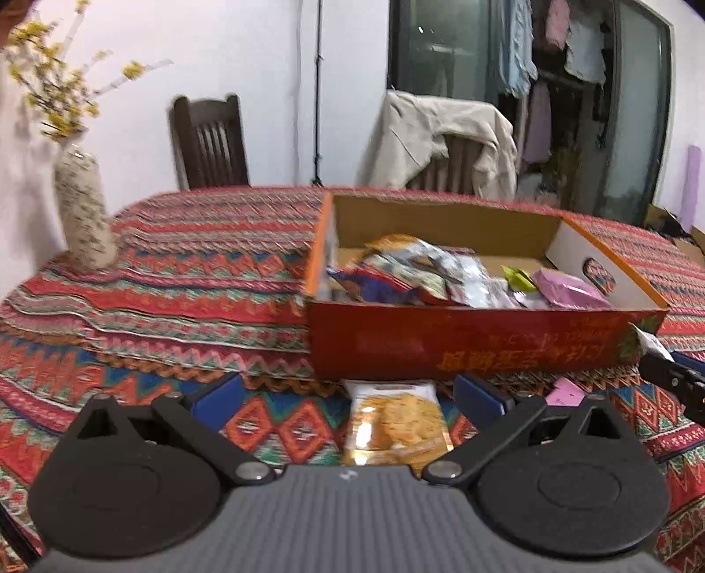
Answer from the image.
How far do you reckon the surface at (x=363, y=56) is from the surface at (x=153, y=63)? Answer in a sentence.

The actual distance between the surface at (x=363, y=56) and the surface at (x=153, y=63) is close to 134.5cm.

Which sits closer to the camera, the surface at (x=363, y=56) or the surface at (x=466, y=388), in this frame? Answer in a sentence.

In this photo, of the surface at (x=363, y=56) and the surface at (x=466, y=388), the one closer to the camera is the surface at (x=466, y=388).

How far away does the surface at (x=410, y=440) sit from the point where this was shot? Answer in a sentence.

The surface at (x=410, y=440) appears at a camera distance of 17.5cm.

